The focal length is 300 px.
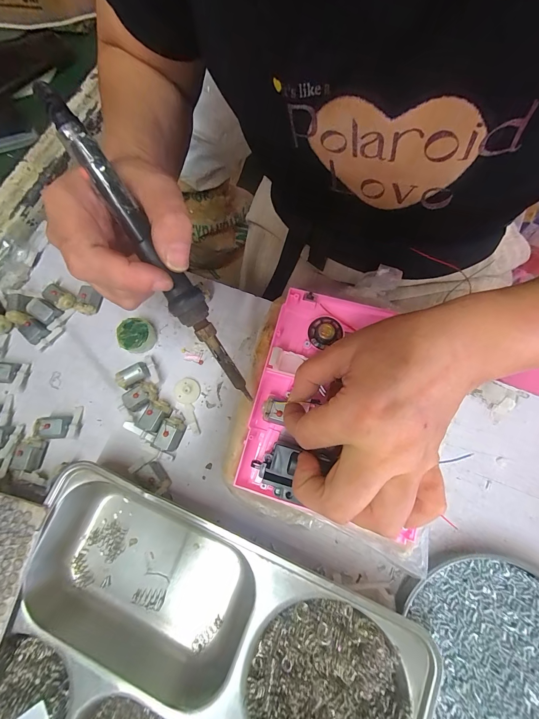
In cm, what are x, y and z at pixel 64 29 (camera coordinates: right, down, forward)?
(-29.0, -46.8, 42.7)

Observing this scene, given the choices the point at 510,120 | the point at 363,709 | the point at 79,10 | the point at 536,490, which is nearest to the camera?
the point at 510,120

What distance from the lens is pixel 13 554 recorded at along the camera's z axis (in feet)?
0.679

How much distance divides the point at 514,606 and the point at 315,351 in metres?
0.230

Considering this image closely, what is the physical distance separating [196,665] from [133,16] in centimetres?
48.3

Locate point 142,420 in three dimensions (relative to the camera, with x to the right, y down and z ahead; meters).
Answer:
(-0.111, 0.054, 0.264)

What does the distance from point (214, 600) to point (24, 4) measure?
0.763 m

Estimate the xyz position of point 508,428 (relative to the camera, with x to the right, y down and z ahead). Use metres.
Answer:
(0.206, 0.059, 0.259)

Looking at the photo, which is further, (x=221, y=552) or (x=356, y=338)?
(x=221, y=552)

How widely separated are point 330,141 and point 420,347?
149 millimetres

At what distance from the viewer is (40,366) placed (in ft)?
0.980

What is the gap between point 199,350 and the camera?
0.966 ft

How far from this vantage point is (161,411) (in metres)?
0.265

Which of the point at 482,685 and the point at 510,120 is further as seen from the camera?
the point at 482,685

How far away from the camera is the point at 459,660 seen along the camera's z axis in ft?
0.679

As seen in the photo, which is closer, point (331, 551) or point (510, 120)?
point (510, 120)

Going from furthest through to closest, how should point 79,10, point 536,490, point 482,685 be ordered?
point 79,10 > point 536,490 > point 482,685

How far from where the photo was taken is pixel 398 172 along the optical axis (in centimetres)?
20.4

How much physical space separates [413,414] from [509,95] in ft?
0.539

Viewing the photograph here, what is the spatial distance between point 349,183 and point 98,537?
345 millimetres

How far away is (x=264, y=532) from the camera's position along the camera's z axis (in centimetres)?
24.6

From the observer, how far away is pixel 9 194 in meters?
0.344

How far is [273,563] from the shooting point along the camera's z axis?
203 mm
